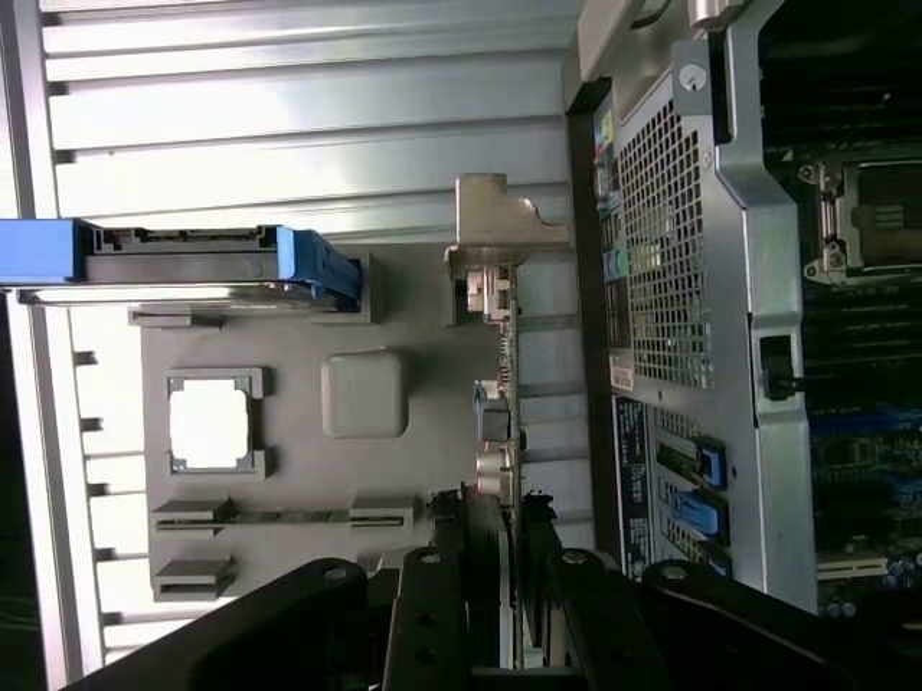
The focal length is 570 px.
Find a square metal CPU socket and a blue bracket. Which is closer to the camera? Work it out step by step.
Square metal CPU socket: at (212, 402), depth ≈ 31.6 cm
Blue bracket: at (309, 259), depth ≈ 18.2 cm
Comparison: 18.2 < 31.6
Answer: blue bracket
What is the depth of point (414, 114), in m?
0.333
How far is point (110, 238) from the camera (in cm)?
18.2
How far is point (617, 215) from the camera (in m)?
0.292
